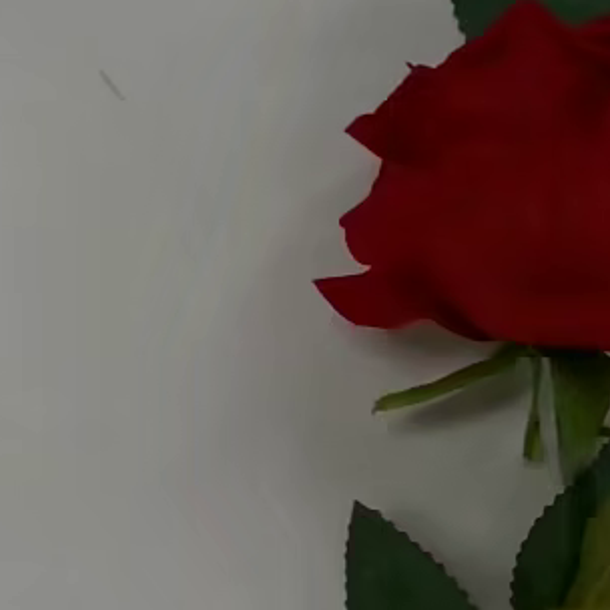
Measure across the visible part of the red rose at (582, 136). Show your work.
Real size ≈ 6.0 cm
Endpoints: (548, 348), (601, 19)
Size in the image = sqrt((601 - 548)^2 + (348 - 19)^2) = 333 px
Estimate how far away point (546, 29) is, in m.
0.13
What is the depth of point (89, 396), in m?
0.17
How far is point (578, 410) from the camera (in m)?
0.16
